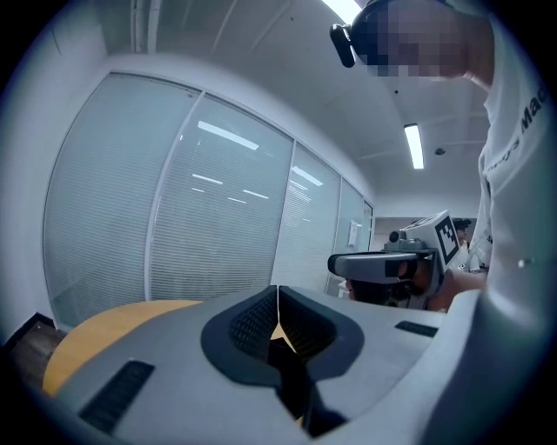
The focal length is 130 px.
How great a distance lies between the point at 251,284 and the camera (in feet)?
4.01

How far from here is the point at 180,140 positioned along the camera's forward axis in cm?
80.6

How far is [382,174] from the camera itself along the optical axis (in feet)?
10.19

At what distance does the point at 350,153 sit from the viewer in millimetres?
2376

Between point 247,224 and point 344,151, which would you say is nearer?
point 247,224

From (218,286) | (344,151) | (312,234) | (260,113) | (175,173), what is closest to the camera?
(175,173)

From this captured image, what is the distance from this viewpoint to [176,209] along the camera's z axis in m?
0.84

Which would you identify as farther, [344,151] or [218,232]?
[344,151]

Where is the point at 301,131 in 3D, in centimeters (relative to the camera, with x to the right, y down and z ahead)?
(33.1, -124.3, 155.5)

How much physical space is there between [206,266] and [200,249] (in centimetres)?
14.9

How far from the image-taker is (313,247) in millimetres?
1722

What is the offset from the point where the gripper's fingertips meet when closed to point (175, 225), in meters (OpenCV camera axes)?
(-0.766, -0.037, 0.732)

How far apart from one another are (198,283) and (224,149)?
3.827 feet

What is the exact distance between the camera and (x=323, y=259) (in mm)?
1859

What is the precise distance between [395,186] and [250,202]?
4.01 metres

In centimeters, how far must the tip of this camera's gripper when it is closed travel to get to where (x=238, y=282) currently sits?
120.1

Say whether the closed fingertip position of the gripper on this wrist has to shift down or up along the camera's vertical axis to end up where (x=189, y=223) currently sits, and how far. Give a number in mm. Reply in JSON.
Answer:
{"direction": "up", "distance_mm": 50}

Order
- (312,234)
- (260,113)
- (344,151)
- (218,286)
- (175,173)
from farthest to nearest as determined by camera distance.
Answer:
(344,151) → (312,234) → (260,113) → (218,286) → (175,173)

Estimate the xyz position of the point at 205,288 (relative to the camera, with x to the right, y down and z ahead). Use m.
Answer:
(-0.602, 0.551, 0.971)

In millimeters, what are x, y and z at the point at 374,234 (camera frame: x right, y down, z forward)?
(3019, 338, 3527)

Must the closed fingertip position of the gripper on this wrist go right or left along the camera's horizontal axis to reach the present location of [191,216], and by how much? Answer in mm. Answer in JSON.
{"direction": "left", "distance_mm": 663}

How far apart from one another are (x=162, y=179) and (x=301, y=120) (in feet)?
5.97

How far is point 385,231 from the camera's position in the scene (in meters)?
3.29

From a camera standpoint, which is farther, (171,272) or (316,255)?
(316,255)

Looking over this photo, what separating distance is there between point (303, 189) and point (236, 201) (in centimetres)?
85.7

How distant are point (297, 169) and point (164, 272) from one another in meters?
1.67

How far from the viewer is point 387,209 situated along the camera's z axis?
306.3 cm
